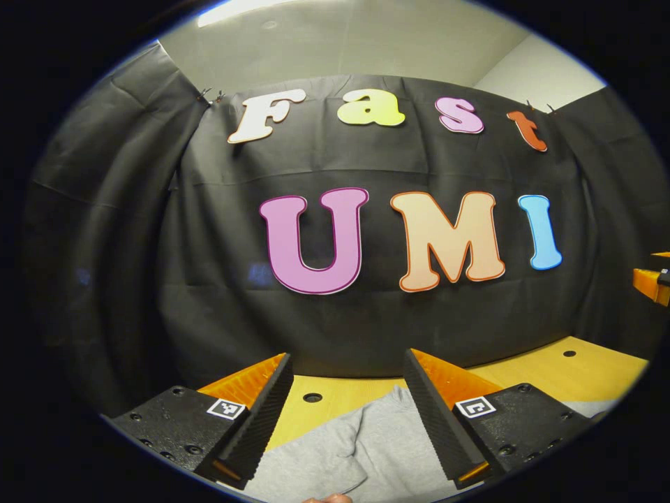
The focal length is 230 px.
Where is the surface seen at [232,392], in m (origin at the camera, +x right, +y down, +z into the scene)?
(-0.053, 0.078, 0.081)

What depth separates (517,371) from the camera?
1.295ft

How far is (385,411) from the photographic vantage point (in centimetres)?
38.9

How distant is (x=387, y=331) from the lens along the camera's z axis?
57.7 centimetres

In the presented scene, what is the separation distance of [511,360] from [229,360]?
0.928m

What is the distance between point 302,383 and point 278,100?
1.143 meters

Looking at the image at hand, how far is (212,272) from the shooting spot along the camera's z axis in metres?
0.626

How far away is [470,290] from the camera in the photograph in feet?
1.764

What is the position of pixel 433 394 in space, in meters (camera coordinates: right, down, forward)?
(0.045, 0.076, 0.077)

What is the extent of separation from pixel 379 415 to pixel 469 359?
0.330 metres

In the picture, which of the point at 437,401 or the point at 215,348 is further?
the point at 215,348

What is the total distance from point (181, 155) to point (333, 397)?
103.4cm

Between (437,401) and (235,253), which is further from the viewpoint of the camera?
(235,253)

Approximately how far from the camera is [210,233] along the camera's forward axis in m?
0.636

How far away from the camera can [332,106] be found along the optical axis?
65.6cm

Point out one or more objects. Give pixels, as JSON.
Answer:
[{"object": "wooden worktop", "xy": [559, 367]}, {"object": "grey garment", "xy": [370, 447]}]

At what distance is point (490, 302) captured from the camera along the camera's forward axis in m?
0.512
